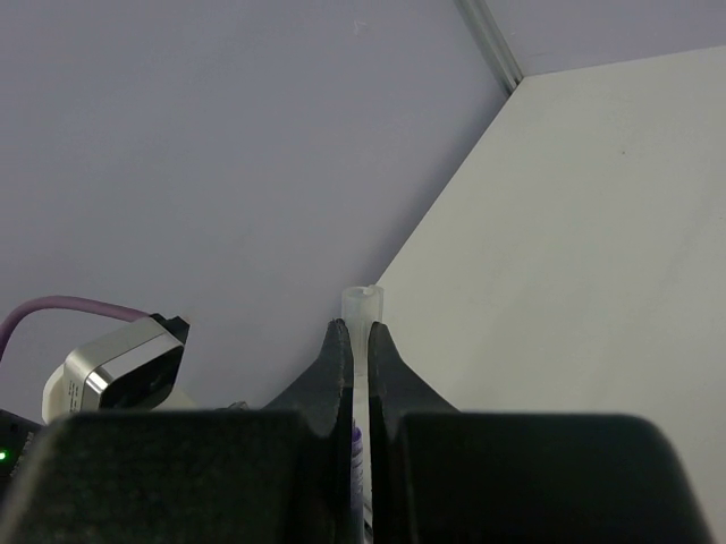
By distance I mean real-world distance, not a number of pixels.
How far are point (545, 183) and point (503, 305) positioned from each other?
0.199 metres

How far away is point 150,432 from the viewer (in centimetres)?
3.4

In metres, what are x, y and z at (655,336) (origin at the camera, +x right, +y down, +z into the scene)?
(0.268, 0.055, 0.410)

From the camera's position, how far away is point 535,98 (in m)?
0.740

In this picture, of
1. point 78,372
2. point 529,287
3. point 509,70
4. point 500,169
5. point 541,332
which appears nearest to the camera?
point 78,372

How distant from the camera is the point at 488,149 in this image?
73.9 centimetres

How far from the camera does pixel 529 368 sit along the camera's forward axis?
469 millimetres

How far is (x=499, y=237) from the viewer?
1.990 feet

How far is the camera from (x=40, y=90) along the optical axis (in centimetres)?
45.4

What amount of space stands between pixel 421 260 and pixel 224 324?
0.305 meters

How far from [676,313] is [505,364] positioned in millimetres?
170

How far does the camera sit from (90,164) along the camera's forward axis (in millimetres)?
493

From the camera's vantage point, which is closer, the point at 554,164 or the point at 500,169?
the point at 554,164

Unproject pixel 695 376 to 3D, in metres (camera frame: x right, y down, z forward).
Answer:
(0.278, 0.085, 0.371)

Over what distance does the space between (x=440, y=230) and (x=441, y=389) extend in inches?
10.50

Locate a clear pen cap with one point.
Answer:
(363, 309)

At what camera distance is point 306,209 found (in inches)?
25.84

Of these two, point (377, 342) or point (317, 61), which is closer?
point (377, 342)
